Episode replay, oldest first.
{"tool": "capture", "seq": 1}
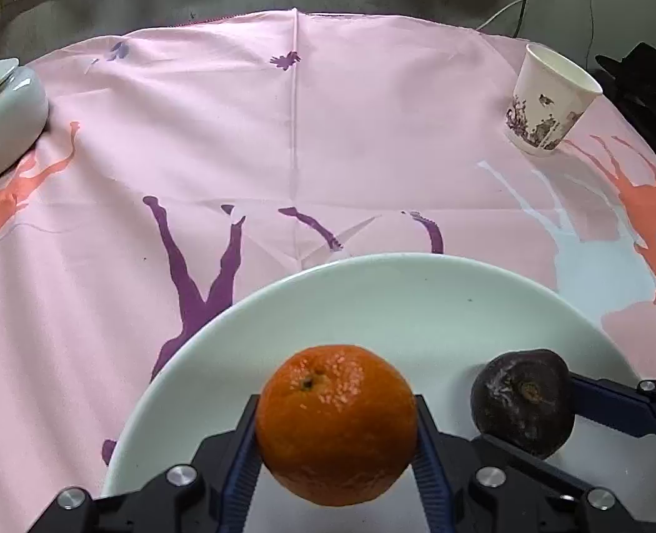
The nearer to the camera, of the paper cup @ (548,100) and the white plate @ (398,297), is the white plate.
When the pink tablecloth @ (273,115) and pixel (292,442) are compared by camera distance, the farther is the pink tablecloth @ (273,115).
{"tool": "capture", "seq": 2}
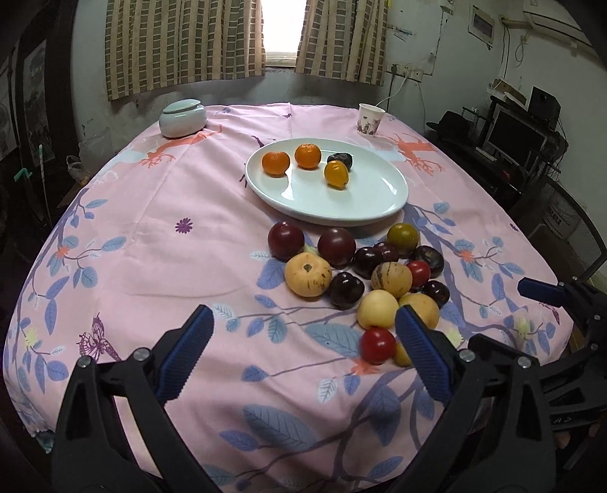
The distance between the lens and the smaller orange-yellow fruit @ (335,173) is 0.341 meters.
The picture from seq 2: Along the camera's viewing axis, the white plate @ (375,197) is 0.352 meters out.
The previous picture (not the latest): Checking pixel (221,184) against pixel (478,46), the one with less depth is pixel (221,184).
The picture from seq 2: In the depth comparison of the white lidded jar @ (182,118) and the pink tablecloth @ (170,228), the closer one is the pink tablecloth.
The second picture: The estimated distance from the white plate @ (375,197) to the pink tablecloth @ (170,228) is 0.304 meters.
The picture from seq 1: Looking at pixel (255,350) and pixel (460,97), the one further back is pixel (460,97).
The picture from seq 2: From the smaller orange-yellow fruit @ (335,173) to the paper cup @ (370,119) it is 0.316 meters.
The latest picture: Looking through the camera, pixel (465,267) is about 0.263 meters away.
